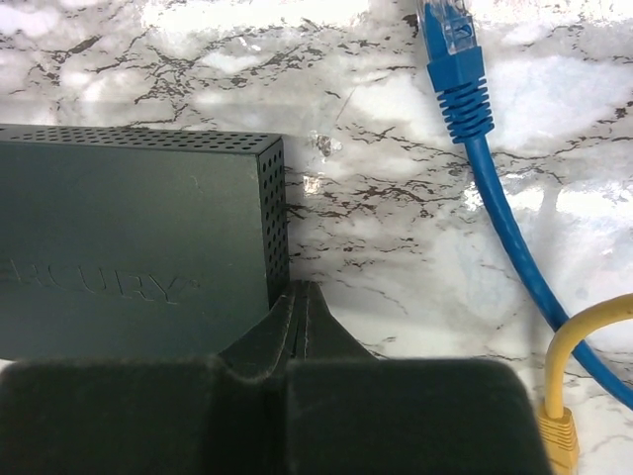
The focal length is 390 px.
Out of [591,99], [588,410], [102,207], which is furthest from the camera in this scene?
[588,410]

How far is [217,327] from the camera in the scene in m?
0.137

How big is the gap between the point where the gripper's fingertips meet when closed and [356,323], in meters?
0.025

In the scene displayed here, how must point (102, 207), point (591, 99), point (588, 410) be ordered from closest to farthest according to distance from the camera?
point (591, 99)
point (102, 207)
point (588, 410)

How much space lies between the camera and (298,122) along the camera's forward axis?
0.123 meters

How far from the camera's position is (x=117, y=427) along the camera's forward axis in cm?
3.0

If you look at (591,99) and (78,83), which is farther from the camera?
(78,83)

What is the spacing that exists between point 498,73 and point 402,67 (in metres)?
0.026

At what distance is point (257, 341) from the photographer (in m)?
0.088

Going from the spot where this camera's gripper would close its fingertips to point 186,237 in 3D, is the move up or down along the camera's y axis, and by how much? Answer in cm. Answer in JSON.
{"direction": "up", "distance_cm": 2.0}

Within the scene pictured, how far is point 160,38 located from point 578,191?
136mm

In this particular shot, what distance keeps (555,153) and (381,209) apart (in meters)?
0.053

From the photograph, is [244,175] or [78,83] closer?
[244,175]

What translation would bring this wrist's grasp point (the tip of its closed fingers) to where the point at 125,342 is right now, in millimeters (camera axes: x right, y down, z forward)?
(-70, 21, 3)

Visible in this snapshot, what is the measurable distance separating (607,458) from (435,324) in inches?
3.77

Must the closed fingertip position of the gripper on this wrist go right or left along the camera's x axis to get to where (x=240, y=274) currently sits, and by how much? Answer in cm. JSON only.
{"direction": "left", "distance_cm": 1.9}

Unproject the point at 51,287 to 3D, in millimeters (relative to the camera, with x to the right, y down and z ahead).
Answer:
(-102, 18, 147)

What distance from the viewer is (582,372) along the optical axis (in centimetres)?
14.3

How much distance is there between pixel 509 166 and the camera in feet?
0.380

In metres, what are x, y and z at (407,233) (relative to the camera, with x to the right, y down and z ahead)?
(0.030, -0.002, 0.132)

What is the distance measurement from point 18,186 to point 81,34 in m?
0.055

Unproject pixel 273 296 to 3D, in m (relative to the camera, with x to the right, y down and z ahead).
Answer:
(-0.015, 0.019, 0.131)

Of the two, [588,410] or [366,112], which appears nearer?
[366,112]

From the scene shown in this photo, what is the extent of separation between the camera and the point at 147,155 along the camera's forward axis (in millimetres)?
112

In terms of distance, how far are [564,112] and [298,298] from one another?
93mm

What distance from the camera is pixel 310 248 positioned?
0.143 metres

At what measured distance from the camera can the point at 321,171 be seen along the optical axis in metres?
0.129
